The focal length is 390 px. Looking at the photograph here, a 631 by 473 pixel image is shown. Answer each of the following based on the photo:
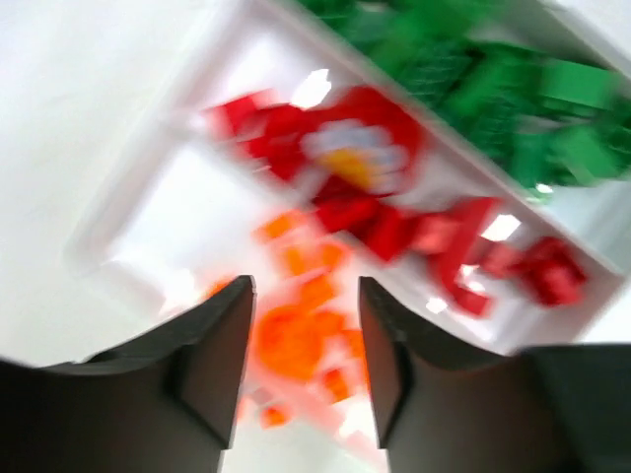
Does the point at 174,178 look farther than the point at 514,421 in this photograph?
Yes

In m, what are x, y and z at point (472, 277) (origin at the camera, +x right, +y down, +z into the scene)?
(0.101, 0.023, 0.251)

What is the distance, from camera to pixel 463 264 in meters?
0.219

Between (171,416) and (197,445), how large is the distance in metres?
0.020

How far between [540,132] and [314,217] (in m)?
0.137

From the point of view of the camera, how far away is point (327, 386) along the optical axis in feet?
0.843

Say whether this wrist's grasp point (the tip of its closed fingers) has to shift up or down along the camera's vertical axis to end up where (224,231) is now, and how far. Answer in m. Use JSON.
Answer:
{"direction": "up", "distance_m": 0.023}

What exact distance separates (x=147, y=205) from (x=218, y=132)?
67mm

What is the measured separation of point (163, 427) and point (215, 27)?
24.3 cm

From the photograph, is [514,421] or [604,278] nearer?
[514,421]

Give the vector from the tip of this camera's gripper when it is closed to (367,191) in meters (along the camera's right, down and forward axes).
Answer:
(0.033, -0.045, 0.069)

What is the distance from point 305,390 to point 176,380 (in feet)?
0.639

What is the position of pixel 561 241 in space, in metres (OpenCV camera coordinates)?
(0.145, 0.000, 0.229)

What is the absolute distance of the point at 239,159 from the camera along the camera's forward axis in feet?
0.776

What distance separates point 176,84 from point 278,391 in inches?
8.03

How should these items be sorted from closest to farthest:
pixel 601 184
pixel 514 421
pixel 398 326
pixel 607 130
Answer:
pixel 514 421 < pixel 398 326 < pixel 607 130 < pixel 601 184

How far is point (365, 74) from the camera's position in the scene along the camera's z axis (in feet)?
0.701

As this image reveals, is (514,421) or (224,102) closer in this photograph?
(514,421)

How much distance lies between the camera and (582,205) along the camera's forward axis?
0.243 meters

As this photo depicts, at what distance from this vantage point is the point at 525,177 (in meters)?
0.217

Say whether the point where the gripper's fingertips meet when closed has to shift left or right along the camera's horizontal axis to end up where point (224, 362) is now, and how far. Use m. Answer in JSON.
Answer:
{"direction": "left", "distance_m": 0.020}

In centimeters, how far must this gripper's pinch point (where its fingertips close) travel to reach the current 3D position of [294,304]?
10.6

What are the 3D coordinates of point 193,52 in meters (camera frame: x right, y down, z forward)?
(-0.079, -0.120, 0.242)

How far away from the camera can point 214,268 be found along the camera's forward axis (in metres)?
0.255

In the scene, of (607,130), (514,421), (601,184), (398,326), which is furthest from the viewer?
(601,184)

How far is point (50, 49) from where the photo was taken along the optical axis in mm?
244

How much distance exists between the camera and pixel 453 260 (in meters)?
0.219
